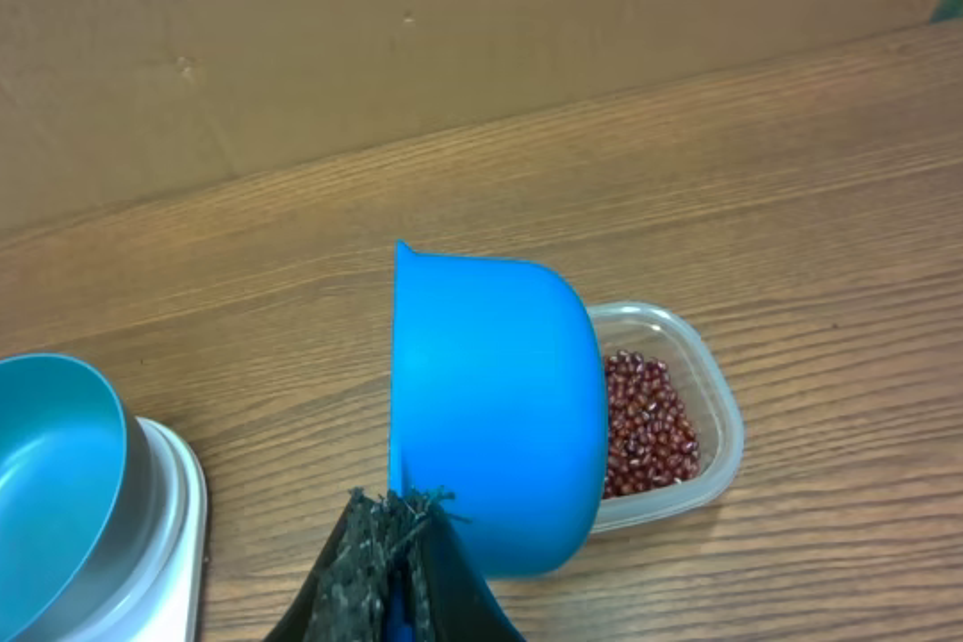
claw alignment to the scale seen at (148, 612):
Left by 15 cm, down by 21 cm
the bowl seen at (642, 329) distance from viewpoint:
33 cm
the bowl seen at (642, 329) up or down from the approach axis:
Down
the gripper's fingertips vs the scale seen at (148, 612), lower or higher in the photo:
Higher
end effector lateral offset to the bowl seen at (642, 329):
Right by 13 cm
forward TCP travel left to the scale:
15 cm
